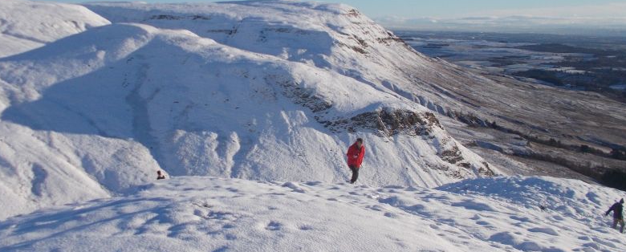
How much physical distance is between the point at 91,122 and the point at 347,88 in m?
17.5

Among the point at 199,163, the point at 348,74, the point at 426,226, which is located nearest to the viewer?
the point at 426,226

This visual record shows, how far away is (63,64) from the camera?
3113 centimetres

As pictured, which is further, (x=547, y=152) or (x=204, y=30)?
(x=204, y=30)

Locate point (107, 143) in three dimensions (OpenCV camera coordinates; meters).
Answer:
(-10.70, 0.90, 23.53)

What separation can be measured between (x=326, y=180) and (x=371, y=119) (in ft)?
24.2

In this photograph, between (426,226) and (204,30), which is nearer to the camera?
(426,226)

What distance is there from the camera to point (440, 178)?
27025mm

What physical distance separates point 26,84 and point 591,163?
4313 centimetres

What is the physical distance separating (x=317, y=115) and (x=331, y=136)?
224cm

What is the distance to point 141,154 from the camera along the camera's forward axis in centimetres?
2349

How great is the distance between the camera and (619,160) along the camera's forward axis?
4357 centimetres

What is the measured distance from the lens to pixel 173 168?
2327 centimetres

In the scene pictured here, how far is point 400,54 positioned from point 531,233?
217 feet

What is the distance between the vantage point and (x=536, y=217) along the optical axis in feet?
38.3

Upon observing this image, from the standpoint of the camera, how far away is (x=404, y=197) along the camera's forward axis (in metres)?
11.8

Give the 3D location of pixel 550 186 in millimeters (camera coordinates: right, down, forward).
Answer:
(7213, 1853, 14876)

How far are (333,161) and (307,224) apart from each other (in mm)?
18388

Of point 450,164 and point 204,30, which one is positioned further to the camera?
point 204,30

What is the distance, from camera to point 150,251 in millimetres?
5892

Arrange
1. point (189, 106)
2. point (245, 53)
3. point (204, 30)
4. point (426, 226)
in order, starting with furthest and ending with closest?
point (204, 30)
point (245, 53)
point (189, 106)
point (426, 226)

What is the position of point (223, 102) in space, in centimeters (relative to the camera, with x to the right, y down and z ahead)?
(-579, -153, 2968)

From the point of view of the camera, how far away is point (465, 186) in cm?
1526
